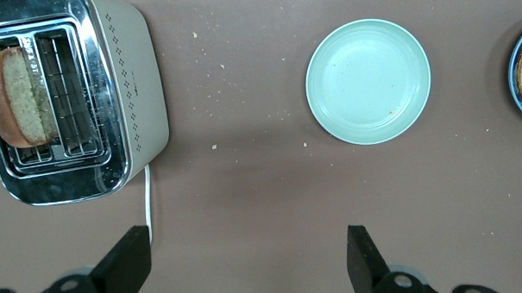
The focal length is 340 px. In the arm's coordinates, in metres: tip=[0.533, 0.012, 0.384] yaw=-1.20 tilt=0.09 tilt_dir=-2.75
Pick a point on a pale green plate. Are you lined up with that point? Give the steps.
Pale green plate: at (369, 82)
Going straight down, the gripper lands at: (264, 102)
Error right in the picture ≈ 0.172 m
Error up in the picture ≈ 0.030 m
Picture right, in the arm's axes = (cos(yaw), sin(yaw)) = (cos(-1.20), sin(-1.20)) = (0.362, -0.932)
Picture up, in the arm's axes = (-sin(yaw), cos(yaw)) = (0.932, 0.362)
Move = error right · picture right + error up · picture up = 0.172 · (0.362, -0.932) + 0.030 · (0.932, 0.362) = (0.090, -0.149) m
New position = tip + move = (0.533, 0.012) + (0.090, -0.149) = (0.623, -0.137) m
Length of the move = √(0.090² + (-0.149)²) = 0.174 m
Lined up (within 0.02 m)? 0.174 ≥ 0.02, so no
